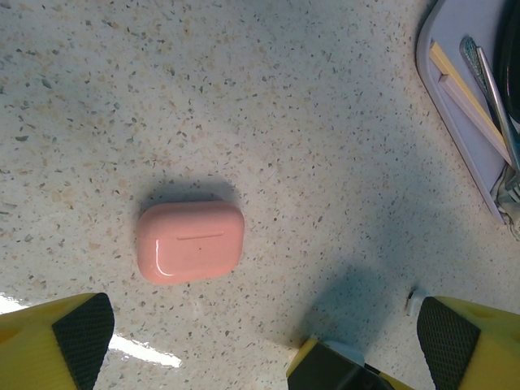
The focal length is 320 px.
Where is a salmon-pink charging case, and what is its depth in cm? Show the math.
Pixel: (190, 240)
Edge pixels: (137, 245), (242, 239)
Size in the image = sqrt((242 - 137)**2 + (245 - 239)**2) = 105 px
Physical size ~ 5.6 cm
Distance = focal length * physical size / size in the image = 320 * 5.6 / 105 = 17.1 cm
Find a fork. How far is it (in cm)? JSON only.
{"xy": [512, 137], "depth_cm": 32.8}
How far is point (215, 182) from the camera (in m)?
0.187
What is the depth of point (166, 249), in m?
0.159
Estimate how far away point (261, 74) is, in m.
0.186
